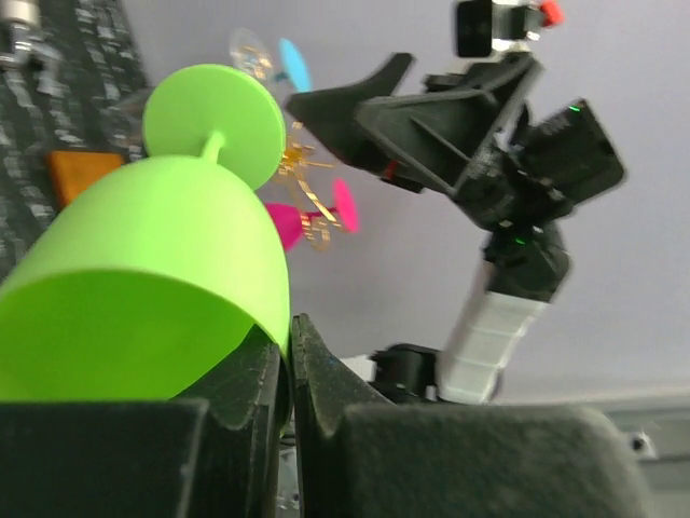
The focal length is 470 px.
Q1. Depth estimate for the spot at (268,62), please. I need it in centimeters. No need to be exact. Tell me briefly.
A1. The spot at (268,62) appears at a camera distance of 51 cm.

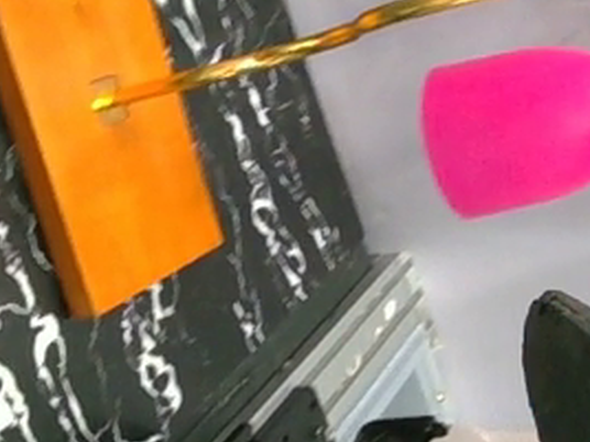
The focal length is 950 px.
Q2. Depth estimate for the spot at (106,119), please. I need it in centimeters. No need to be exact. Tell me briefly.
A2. The spot at (106,119) appears at a camera distance of 53 cm.

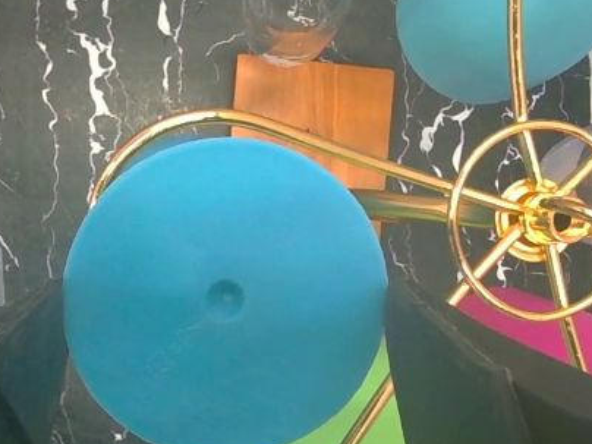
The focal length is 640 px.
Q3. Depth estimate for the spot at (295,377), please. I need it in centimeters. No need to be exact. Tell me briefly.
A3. The spot at (295,377) appears at a camera distance of 14 cm.

